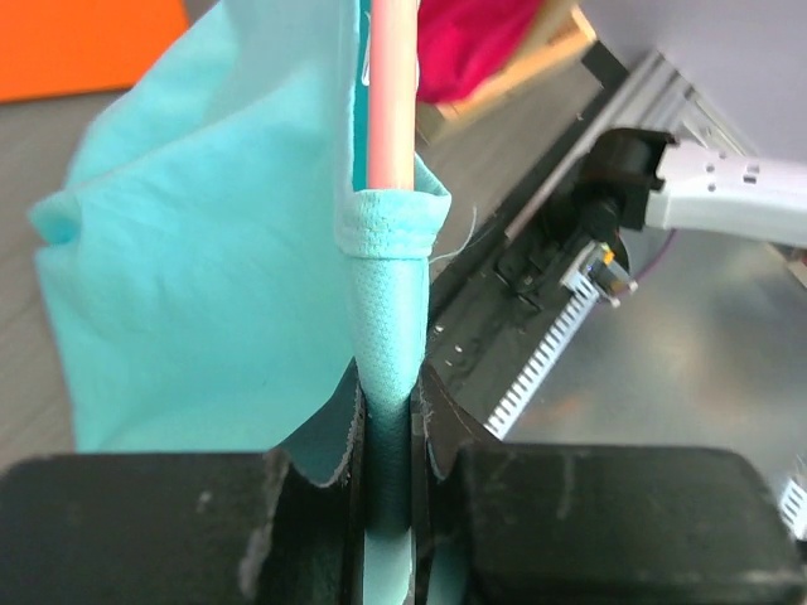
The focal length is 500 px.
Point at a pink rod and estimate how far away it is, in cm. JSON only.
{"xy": [391, 88], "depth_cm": 11.0}
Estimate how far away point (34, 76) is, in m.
0.41
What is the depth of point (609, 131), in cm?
44.8
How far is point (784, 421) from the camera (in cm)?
61.6
